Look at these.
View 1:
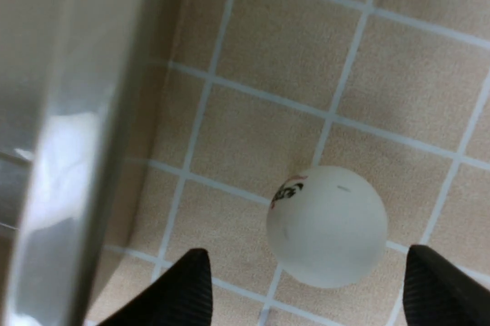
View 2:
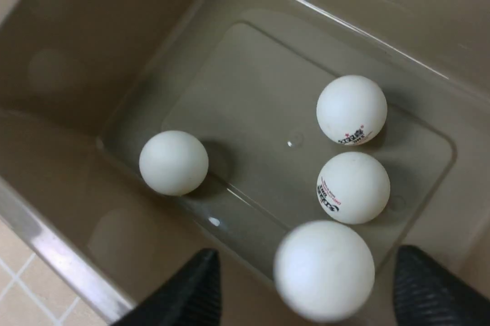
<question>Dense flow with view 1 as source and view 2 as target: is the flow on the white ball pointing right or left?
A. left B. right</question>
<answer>A</answer>
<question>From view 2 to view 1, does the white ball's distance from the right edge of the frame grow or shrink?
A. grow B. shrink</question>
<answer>B</answer>
